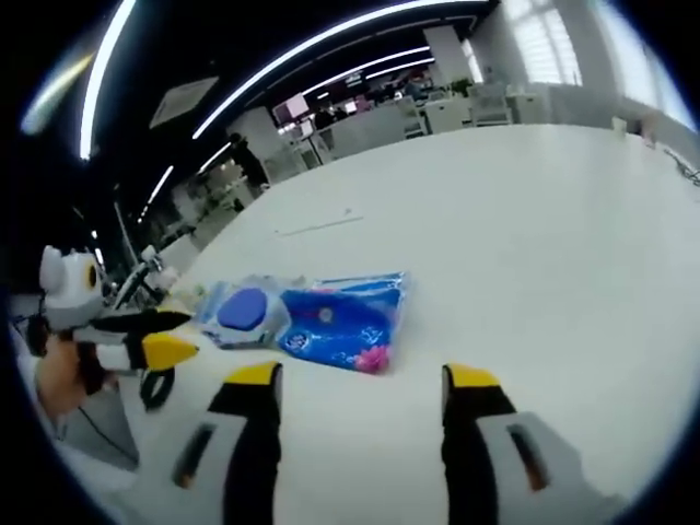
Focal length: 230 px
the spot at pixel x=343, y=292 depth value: 8.7 in
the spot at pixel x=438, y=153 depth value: 21.7 in
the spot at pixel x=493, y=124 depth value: 80.9 in
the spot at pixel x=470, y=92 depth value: 76.0 in
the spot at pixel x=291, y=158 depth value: 106.6 in
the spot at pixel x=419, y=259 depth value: 10.4 in
